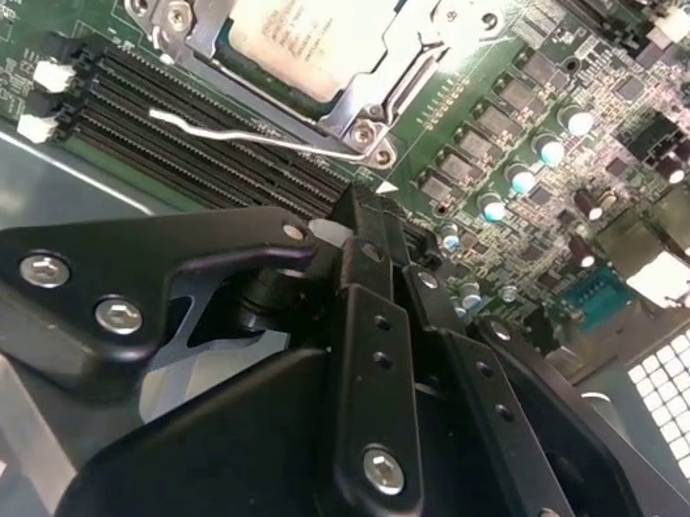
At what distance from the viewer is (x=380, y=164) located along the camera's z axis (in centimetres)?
18.9

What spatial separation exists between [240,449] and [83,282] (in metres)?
0.031

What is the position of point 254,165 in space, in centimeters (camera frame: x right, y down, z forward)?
(-3.3, -3.4, 18.9)

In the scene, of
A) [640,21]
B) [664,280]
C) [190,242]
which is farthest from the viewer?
[664,280]

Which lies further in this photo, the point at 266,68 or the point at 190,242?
the point at 266,68

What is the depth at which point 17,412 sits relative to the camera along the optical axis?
0.066m

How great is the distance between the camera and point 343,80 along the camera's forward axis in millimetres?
165

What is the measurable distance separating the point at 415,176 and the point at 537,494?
137 millimetres

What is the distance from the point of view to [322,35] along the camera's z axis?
156 mm

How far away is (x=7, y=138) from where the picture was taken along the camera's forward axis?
17.7 centimetres

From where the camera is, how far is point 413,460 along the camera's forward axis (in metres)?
0.067

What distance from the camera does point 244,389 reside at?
0.241 ft

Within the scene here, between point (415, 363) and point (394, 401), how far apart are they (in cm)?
3.0

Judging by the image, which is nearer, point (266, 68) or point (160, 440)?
point (160, 440)

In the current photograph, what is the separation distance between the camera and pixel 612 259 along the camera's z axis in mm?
195

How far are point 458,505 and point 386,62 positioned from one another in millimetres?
132

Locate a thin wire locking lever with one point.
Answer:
[248,136]

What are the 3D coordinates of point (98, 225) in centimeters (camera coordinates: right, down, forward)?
(-3.9, -0.5, 8.1)
